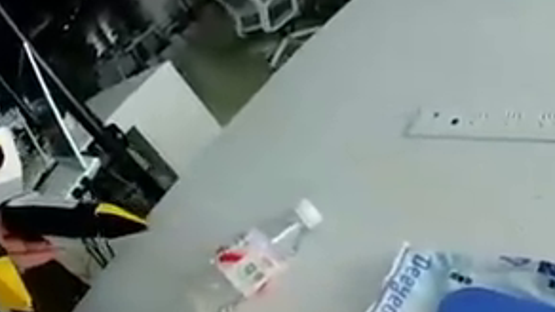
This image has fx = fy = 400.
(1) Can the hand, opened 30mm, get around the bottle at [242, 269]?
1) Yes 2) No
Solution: 2) No
